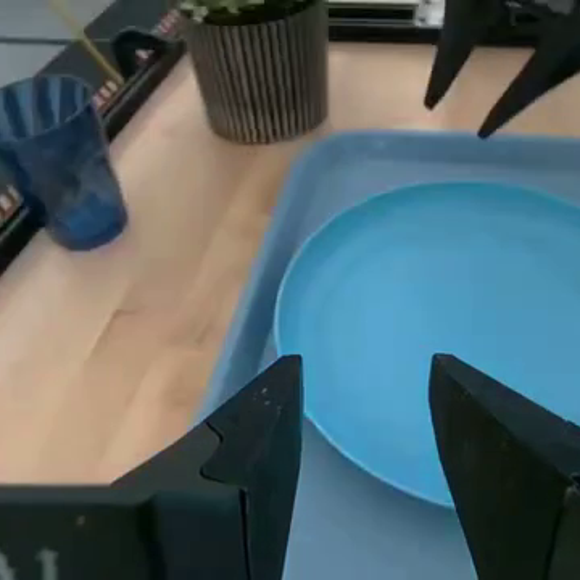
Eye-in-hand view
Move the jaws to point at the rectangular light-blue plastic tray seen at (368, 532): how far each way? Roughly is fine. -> 14 mm to the right; 152 mm down.
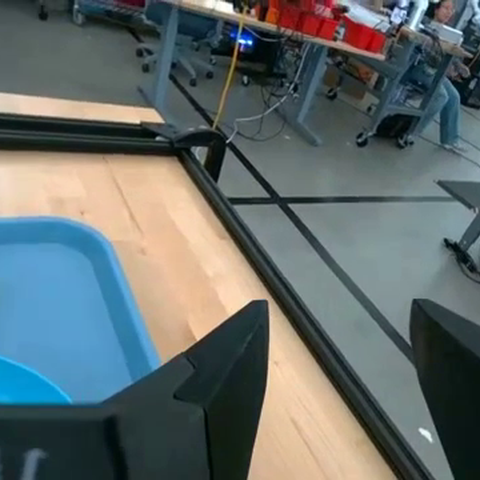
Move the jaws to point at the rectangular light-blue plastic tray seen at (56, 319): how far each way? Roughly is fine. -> 227 mm to the left; 145 mm down.
